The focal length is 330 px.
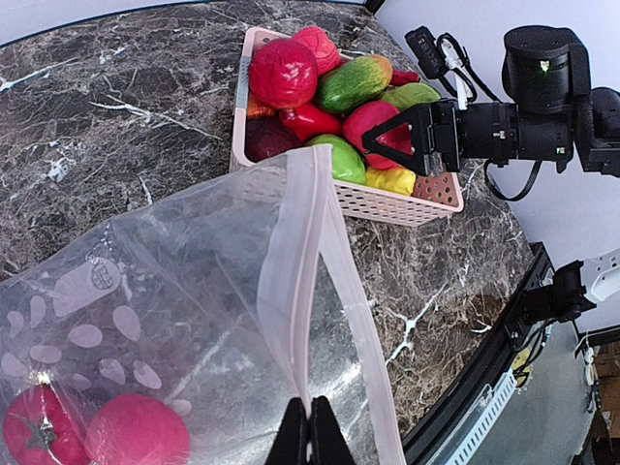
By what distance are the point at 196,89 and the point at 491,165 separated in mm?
637

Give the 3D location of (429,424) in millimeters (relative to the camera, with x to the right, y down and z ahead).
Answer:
(165, 246, 358)

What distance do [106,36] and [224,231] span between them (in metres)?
0.36

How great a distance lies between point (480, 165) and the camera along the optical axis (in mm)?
613

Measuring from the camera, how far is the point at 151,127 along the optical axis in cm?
34.0

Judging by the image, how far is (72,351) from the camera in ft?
0.68

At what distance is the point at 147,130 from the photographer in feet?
1.10

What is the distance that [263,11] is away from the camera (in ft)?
1.64

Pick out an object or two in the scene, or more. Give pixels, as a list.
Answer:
- zipper (300, 252)

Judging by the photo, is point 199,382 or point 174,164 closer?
point 199,382

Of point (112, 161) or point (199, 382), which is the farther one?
point (112, 161)

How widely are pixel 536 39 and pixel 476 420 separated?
18.95 inches

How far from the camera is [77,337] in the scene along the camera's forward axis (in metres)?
0.21

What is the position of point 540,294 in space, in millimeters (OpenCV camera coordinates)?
(426, 107, 481)

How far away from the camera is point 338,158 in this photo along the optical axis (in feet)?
1.11

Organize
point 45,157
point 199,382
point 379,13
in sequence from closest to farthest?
point 199,382, point 45,157, point 379,13

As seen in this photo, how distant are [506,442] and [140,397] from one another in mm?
547

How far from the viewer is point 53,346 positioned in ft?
0.65
